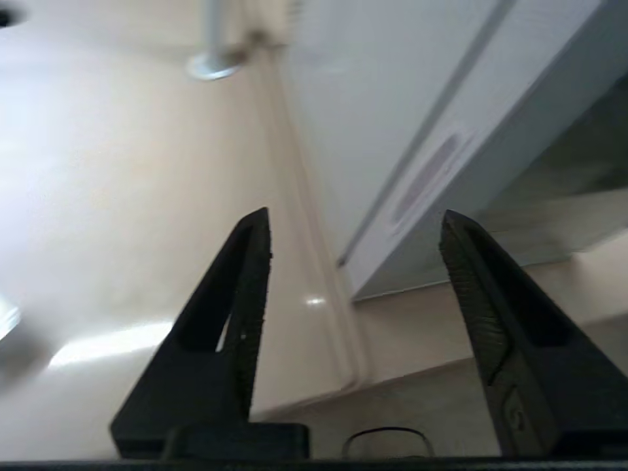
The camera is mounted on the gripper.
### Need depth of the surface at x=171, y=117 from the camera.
0.618 m

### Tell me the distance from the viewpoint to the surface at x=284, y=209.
0.575 m

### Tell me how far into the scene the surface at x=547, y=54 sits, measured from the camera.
0.204 m

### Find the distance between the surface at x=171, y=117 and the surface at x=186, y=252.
0.217 m

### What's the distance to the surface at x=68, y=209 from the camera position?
0.527 m

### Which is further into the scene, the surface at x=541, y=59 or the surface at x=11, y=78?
the surface at x=11, y=78

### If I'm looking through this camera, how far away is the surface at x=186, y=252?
0.525 m

